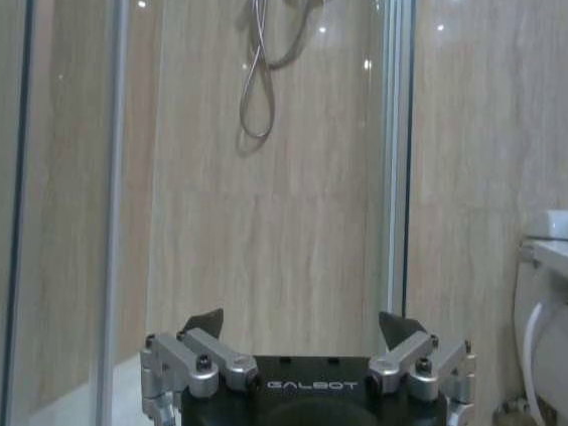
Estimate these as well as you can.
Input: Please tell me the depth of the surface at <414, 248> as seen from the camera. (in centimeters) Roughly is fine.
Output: 106
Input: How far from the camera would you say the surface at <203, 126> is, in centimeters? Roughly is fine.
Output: 119
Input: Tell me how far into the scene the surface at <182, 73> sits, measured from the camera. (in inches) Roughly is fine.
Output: 48
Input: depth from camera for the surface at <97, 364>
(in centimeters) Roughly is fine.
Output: 39
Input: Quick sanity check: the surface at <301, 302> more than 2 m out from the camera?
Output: No
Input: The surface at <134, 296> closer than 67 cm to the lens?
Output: No
